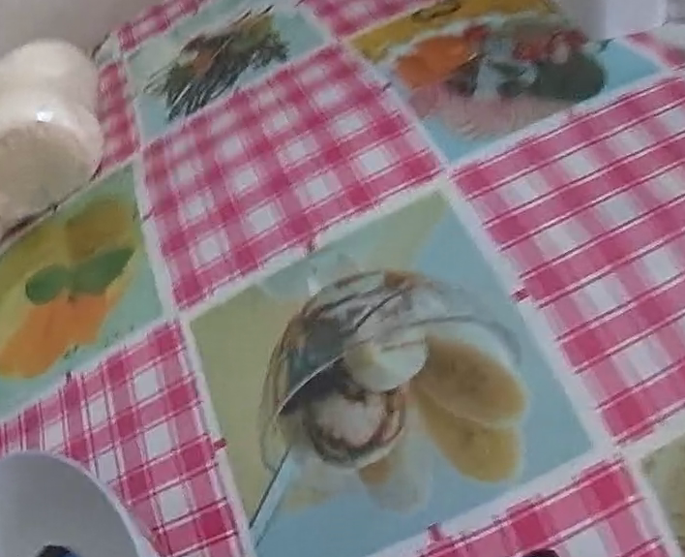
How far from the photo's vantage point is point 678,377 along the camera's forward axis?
16.7 cm

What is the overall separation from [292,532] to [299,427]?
1.42 inches

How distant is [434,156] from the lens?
242 mm

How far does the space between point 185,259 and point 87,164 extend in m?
0.10

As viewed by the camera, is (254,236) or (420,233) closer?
(420,233)

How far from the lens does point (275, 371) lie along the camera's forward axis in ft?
0.70

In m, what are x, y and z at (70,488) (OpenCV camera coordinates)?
(-0.082, 0.061, 0.157)

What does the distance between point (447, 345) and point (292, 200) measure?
3.78 inches

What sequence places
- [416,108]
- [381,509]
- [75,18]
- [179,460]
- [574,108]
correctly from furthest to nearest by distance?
[75,18]
[416,108]
[574,108]
[179,460]
[381,509]

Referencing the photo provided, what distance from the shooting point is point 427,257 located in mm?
218

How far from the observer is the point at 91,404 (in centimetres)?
23.3

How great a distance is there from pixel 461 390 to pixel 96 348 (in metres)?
0.16

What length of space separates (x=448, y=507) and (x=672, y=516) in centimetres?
7.0

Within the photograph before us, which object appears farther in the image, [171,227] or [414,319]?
[171,227]

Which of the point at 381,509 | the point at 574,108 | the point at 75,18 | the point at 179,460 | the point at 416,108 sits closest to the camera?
the point at 381,509

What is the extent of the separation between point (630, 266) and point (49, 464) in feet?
0.66

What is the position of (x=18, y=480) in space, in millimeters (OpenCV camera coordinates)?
(-105, 63, 164)

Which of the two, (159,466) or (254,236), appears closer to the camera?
(159,466)

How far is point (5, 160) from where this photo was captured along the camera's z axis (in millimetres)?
274

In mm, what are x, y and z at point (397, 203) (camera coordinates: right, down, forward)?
(22, -30, 235)

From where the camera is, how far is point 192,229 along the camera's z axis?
10.36 inches

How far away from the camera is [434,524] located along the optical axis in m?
0.17

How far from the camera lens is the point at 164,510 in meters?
0.20
